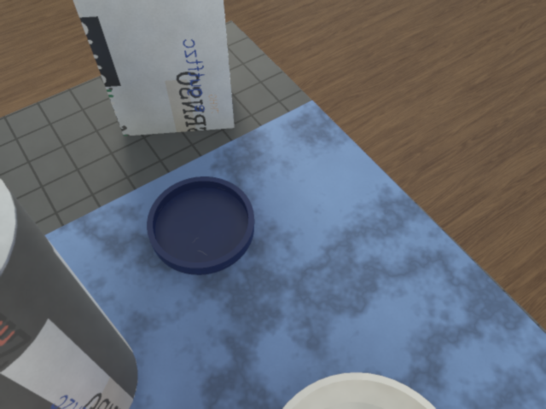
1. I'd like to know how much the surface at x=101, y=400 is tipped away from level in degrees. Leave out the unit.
90
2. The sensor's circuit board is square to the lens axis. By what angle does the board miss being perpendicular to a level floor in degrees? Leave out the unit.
57
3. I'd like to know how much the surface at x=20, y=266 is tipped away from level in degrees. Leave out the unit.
90
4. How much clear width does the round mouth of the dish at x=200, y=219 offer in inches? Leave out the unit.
1.9
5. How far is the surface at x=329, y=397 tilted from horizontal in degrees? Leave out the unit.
49
